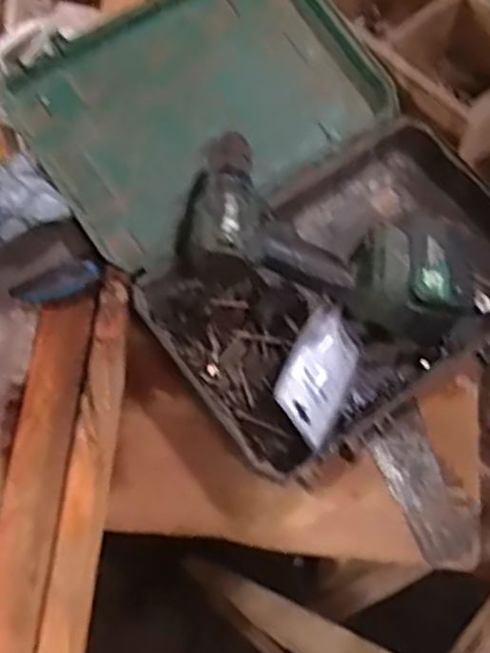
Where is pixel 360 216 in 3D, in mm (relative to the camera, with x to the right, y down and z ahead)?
(128, -123, 817)

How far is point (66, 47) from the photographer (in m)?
0.775

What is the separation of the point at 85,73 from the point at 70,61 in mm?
19

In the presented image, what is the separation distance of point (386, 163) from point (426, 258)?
0.183 meters

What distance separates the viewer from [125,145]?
2.560 feet

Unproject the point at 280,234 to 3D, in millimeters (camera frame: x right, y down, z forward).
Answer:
(34, -89, 705)

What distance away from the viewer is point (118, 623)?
1.396 m

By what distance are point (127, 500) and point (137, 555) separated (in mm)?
807

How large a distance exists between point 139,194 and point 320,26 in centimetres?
28.9

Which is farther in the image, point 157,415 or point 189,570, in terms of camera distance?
point 189,570

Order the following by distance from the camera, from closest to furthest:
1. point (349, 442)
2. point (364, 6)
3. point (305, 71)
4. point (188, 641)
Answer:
point (349, 442) → point (305, 71) → point (364, 6) → point (188, 641)

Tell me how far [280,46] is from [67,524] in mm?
562

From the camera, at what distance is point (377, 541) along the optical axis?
701mm

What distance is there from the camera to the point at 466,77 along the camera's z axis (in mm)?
907

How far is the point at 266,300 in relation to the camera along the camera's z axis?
75.3 cm

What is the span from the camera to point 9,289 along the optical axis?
0.738 m

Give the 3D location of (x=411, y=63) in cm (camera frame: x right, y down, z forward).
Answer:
(19.1, -30.2, 84.8)

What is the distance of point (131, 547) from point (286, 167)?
942 millimetres

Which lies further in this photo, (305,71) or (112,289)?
(305,71)

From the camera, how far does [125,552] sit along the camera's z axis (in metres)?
1.458

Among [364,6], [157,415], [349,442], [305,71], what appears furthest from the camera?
[364,6]

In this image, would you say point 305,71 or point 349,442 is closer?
point 349,442

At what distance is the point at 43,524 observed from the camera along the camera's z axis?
0.652 metres
